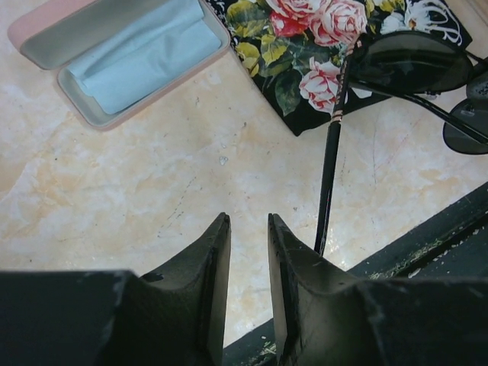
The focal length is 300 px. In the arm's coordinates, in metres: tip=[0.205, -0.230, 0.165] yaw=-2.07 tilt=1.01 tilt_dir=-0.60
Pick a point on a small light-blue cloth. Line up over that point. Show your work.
Small light-blue cloth: at (138, 61)
Where the gripper would land: (227, 222)
Gap right in the picture ≈ -0.088 m
Gap up in the picture ≈ 0.153 m
Picture right, in the arm's axes = (cos(yaw), sin(yaw)) = (cos(-2.07), sin(-2.07)) = (-0.479, -0.878)
Picture up, in the arm's axes = (-sin(yaw), cos(yaw)) = (0.878, -0.479)
Move = gap right × picture right + gap up × picture up = -0.088 × (-0.479, -0.878) + 0.153 × (0.878, -0.479) = (0.176, 0.004) m
New position = tip + move = (0.205, -0.230) + (0.176, 0.004) = (0.381, -0.226) m
Length of the move = √(0.176² + 0.004²) = 0.176 m
Lined up already (within 0.02 m)? 0.176 ≥ 0.02, so no
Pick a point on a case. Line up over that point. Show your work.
Case: at (63, 28)
Where the gripper would land: (227, 222)
Gap right in the picture ≈ -0.128 m
Gap up in the picture ≈ 0.140 m
Picture right, in the arm's axes = (cos(yaw), sin(yaw)) = (cos(-2.07), sin(-2.07)) = (-0.479, -0.878)
Picture up, in the arm's axes = (-sin(yaw), cos(yaw)) = (0.878, -0.479)
Move = gap right × picture right + gap up × picture up = -0.128 × (-0.479, -0.878) + 0.140 × (0.878, -0.479) = (0.184, 0.045) m
New position = tip + move = (0.205, -0.230) + (0.184, 0.045) = (0.389, -0.185) m
Length of the move = √(0.184² + 0.045²) = 0.189 m
Lined up already (within 0.02 m)? 0.189 ≥ 0.02, so no
